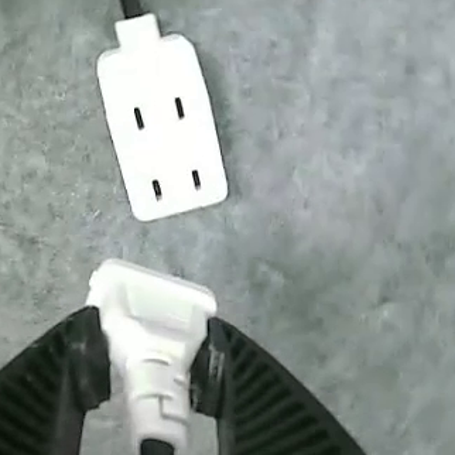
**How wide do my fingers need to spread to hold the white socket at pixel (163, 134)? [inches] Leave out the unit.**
1.2

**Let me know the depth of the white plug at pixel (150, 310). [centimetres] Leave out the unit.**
12.9

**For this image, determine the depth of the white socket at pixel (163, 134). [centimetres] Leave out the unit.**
18.7

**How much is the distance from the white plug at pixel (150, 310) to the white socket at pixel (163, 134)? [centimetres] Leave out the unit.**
7.3

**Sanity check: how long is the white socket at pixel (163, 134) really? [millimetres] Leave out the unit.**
58

